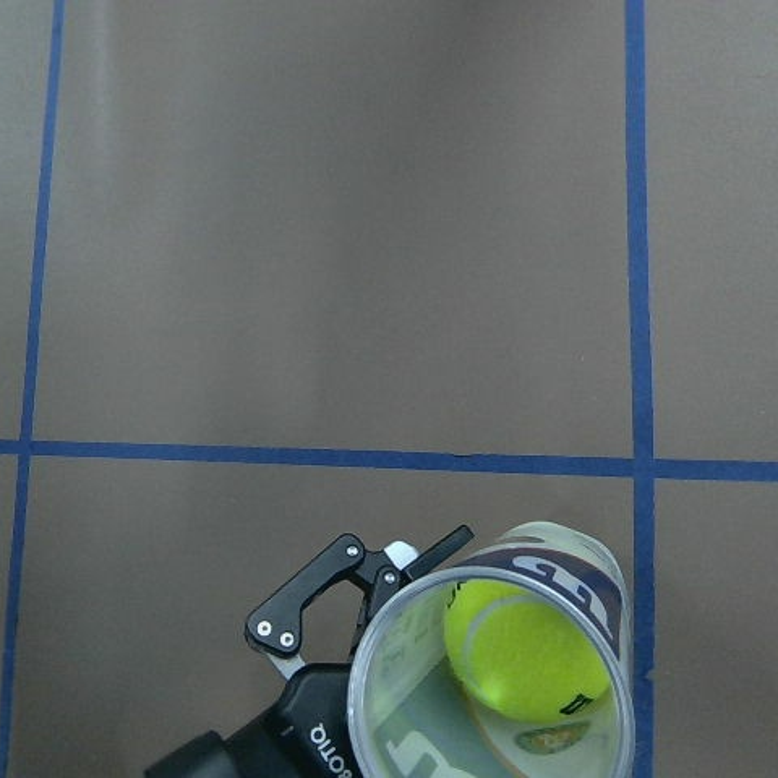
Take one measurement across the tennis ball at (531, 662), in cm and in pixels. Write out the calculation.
Physical size ≈ 6.1 cm
Edges: (446, 612), (593, 700)
Size in pixels = √((593 − 446)² + (700 − 612)²) = 171 px
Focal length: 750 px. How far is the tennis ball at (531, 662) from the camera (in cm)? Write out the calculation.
Depth = focal length × physical size / size in pixels = 750 × 6.1 / 171 = 26.8 cm
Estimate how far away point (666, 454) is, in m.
0.383
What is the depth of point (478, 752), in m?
0.267
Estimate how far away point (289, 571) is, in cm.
44.5
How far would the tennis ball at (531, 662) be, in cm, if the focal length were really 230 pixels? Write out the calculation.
Depth = focal length × physical size / size in pixels = 230 × 6.1 / 171 = 8.2 cm
